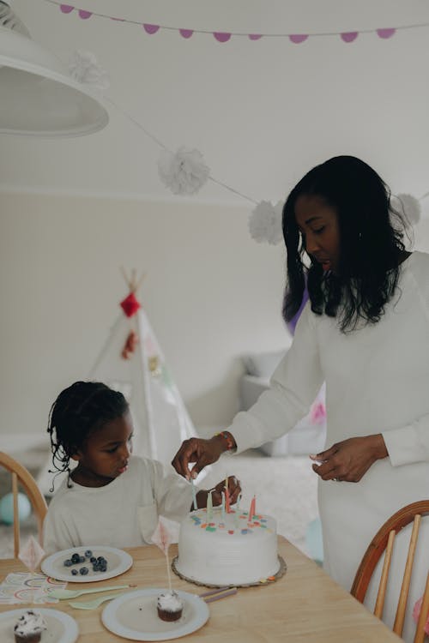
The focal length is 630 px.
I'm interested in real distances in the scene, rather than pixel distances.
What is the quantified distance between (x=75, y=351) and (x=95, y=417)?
13.5 ft

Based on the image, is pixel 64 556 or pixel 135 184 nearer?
pixel 64 556

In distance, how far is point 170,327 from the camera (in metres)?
5.82

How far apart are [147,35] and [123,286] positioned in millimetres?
3027

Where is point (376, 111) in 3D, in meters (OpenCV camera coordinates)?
(0.97, -1.26, 3.79)

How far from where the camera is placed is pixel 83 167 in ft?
16.2

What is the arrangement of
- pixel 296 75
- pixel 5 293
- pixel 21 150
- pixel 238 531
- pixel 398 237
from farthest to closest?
pixel 5 293 > pixel 21 150 > pixel 296 75 > pixel 398 237 > pixel 238 531

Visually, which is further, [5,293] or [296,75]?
[5,293]

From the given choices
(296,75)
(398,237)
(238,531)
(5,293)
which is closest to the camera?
(238,531)

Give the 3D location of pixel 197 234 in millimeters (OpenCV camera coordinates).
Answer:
(-155, -806, 5875)

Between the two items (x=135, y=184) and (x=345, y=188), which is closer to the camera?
(x=345, y=188)

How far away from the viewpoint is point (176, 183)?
2074 mm

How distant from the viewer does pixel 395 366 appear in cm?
132

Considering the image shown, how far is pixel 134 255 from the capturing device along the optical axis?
5703mm

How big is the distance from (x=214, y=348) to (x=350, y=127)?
2560mm

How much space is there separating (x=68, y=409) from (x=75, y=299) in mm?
4090

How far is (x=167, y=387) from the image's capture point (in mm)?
4238

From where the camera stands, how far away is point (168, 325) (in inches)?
229

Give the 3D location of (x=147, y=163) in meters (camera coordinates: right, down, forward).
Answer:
(-0.51, -1.21, 4.83)

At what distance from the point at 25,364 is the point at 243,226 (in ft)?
7.70

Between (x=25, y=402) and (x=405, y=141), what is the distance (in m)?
3.70

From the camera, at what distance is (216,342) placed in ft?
19.5

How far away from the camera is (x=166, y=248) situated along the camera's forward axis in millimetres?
5789
